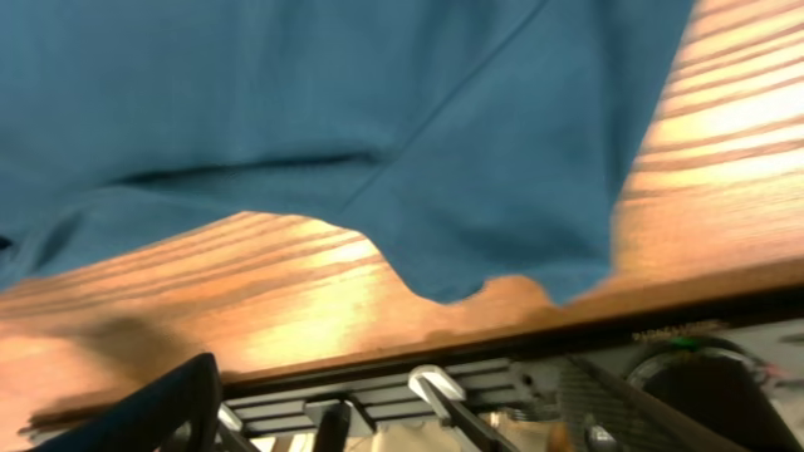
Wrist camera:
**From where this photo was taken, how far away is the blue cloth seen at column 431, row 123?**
Roughly 0.198 m.

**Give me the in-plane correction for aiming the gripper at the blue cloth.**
0.016 m right / 0.034 m up.

